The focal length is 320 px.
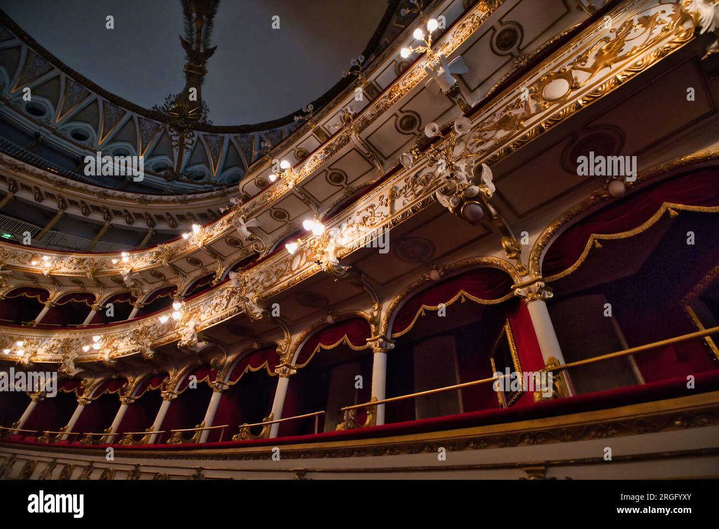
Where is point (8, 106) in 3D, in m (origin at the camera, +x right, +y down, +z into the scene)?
(-17.86, -8.04, 16.31)

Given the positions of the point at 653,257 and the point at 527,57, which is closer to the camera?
the point at 653,257

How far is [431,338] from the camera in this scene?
627 centimetres

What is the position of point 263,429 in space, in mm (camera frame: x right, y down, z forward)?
(-1677, 2875, 5602)

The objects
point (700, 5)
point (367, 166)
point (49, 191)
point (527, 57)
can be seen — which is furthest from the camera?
point (49, 191)

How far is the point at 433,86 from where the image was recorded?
6953 millimetres

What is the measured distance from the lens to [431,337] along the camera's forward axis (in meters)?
6.27

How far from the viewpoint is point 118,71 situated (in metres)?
18.5

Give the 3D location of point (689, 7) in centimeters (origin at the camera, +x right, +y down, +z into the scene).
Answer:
(277, -215, 268)

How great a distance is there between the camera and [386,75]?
955cm

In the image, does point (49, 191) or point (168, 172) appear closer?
point (49, 191)

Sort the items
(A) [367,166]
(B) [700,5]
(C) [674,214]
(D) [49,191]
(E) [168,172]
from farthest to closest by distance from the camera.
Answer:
1. (E) [168,172]
2. (D) [49,191]
3. (A) [367,166]
4. (C) [674,214]
5. (B) [700,5]

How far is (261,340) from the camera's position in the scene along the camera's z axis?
7.36m

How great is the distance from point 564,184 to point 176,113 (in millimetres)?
17171

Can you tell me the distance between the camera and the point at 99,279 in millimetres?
13102

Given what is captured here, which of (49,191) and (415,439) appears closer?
(415,439)

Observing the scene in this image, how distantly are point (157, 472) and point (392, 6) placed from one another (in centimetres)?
1458

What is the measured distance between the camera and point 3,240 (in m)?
12.9

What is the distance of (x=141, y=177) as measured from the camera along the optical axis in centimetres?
1900

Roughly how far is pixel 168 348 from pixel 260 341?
317cm

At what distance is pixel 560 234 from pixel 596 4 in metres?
4.68

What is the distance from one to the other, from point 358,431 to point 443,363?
2.90 m

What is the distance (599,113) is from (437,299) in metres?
2.96
